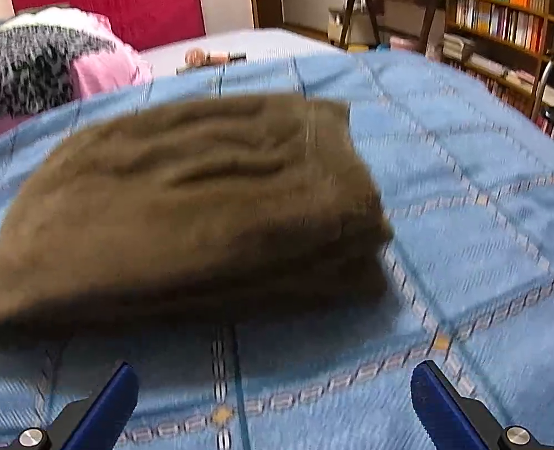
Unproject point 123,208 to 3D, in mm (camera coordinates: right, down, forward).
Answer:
(-101, -13, 210)

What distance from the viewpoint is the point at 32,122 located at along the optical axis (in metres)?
0.480

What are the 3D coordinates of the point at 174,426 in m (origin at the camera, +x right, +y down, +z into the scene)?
(-0.055, 0.105, 0.152)

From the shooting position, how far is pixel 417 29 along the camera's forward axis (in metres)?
2.373

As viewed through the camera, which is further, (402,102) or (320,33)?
(320,33)

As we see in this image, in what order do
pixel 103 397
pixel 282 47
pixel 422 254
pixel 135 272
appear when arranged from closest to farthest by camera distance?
pixel 103 397 → pixel 135 272 → pixel 422 254 → pixel 282 47

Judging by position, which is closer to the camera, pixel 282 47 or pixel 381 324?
pixel 381 324

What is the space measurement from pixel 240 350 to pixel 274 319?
1.16 inches

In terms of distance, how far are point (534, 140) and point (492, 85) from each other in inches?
73.66

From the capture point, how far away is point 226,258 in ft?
0.564

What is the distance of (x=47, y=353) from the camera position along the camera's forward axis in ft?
0.628

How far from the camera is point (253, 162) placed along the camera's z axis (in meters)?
0.225

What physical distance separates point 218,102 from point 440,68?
507 millimetres

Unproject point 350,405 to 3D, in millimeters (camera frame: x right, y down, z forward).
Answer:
(38, 90, 153)

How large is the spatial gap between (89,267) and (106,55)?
44.95 inches

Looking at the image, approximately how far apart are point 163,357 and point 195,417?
4.7 centimetres

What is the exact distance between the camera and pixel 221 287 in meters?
0.181

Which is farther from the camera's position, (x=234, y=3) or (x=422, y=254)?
(x=234, y=3)

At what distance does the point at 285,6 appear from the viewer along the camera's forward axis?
4933 mm

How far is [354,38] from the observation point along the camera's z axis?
288.8 centimetres

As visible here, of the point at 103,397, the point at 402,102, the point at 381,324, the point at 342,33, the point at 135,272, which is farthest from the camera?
the point at 342,33

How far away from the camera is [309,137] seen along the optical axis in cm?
23.4

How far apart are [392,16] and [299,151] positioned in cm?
328.0
